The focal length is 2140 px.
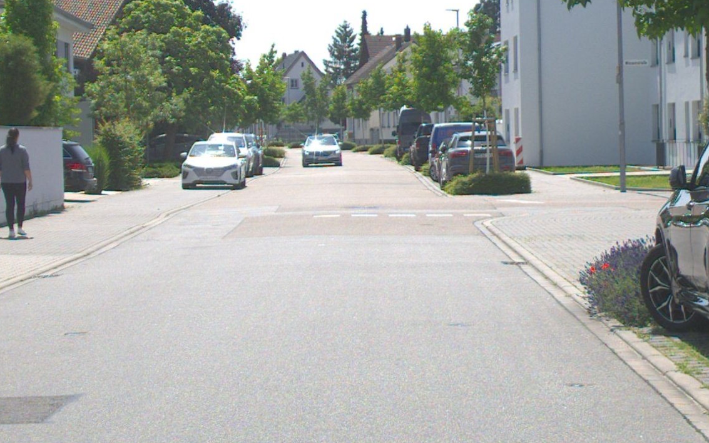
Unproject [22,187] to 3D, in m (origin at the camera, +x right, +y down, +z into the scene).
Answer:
(-5.37, -0.55, 34.72)

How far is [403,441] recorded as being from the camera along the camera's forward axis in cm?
1111

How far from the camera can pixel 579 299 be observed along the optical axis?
68.6 ft

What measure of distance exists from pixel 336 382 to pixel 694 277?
10.6 ft

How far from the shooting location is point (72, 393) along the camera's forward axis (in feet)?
43.8

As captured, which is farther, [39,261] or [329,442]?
[39,261]

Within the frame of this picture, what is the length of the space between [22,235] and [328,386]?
74.8ft

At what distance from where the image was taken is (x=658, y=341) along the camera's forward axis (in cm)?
1628

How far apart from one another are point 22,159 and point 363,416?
23388mm

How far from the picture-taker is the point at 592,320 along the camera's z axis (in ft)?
61.2

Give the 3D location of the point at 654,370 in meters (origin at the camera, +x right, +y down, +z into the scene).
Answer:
(2.04, 1.01, 14.58)

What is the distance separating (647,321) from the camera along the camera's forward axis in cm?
1745

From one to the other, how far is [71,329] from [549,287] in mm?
6354

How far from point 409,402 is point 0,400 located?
254 cm

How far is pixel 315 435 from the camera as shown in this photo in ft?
36.9

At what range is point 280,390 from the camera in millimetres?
13256

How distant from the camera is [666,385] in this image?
13.7m

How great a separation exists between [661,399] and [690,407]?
296 millimetres

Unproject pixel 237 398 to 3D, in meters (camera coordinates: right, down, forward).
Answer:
(-0.70, 1.05, 12.81)
